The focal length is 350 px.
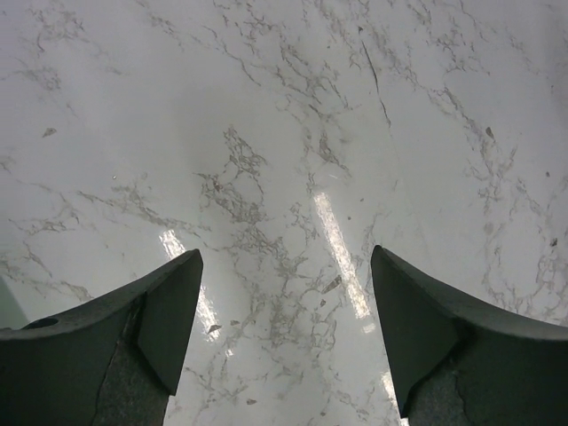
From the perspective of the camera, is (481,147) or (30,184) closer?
(30,184)

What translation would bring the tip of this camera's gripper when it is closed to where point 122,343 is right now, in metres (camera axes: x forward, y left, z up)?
(-0.070, 0.037, -0.011)

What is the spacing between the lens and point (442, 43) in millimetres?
354

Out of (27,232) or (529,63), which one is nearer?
(27,232)

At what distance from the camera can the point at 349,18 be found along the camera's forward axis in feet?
1.086

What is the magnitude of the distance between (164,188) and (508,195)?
14.67 inches

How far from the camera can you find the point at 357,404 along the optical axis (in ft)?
1.271

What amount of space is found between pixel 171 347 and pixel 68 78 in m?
0.278

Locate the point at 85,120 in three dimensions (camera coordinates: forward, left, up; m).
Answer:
(0.295, 0.174, 0.080)

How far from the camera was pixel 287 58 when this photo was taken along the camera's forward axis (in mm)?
324

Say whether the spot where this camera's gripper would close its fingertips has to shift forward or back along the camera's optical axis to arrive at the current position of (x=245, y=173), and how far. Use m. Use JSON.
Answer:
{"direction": "forward", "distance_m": 0.180}

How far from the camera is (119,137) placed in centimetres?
30.2

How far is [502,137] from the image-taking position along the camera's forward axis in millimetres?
383

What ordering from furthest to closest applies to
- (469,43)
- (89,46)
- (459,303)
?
(469,43)
(89,46)
(459,303)

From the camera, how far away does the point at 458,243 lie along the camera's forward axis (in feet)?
1.273

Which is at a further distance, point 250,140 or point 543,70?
point 543,70

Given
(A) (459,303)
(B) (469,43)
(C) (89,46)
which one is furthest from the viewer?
(B) (469,43)

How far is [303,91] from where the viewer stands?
331 mm

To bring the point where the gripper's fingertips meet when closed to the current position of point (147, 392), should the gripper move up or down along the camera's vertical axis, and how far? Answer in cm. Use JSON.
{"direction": "down", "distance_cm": 3.0}

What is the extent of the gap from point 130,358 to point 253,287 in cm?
26.4

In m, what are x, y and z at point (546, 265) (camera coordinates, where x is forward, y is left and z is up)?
(0.418, -0.313, -0.063)

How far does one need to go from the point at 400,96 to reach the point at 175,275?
314mm

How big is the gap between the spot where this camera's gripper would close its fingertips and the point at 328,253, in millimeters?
213

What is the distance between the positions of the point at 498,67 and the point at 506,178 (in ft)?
0.397

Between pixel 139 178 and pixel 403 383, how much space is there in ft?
0.906

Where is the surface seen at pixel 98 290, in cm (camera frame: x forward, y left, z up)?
(31.5, 17.4, -7.0)

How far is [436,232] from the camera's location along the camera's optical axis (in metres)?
0.380
